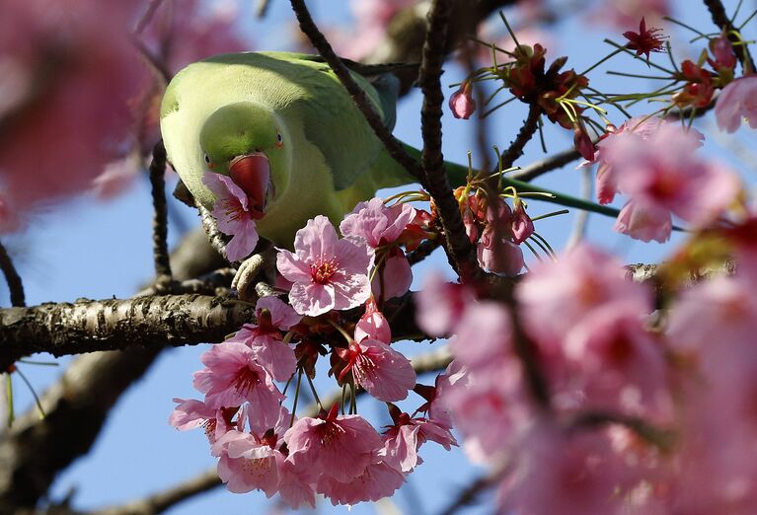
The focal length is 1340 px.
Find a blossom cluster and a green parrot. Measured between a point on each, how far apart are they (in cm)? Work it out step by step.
Blossom cluster: at (297, 350), depth: about 43.2 cm
Green parrot: at (286, 139), depth: about 52.5 cm
Difference in the image plane: about 7.7 cm
Depth difference = 52.5 - 43.2 = 9.3 cm
Straight-line distance = sqrt(difference in the image plane^2 + depth difference^2) = sqrt(7.7^2 + 9.3^2) = 12.1 cm
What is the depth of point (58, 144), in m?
0.29
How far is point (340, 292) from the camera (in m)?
0.42
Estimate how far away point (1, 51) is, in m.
0.28
